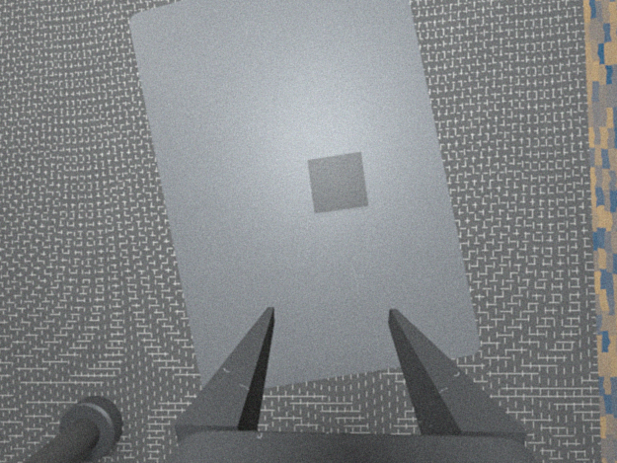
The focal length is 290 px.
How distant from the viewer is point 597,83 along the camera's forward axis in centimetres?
100.3

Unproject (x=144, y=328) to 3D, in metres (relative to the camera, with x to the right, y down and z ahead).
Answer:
(-0.253, 0.149, 0.443)

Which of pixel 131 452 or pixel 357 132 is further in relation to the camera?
pixel 131 452

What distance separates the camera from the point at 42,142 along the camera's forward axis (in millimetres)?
451

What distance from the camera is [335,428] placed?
42.4cm

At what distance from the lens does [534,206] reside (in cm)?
39.9

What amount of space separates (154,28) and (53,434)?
656mm

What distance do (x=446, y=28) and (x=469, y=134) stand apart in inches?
6.01

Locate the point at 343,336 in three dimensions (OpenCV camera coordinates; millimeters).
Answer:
(50, 152, 420)

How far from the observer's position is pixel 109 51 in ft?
1.445

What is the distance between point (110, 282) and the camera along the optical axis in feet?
1.464

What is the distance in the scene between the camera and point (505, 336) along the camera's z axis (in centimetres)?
40.4

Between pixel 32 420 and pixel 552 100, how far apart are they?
0.915 m

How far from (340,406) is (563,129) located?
0.496 meters

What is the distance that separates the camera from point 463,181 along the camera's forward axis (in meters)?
0.405

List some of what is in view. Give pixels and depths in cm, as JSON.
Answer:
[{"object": "tile", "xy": [338, 183], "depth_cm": 41.5}]

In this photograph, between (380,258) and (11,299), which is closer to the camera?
(380,258)
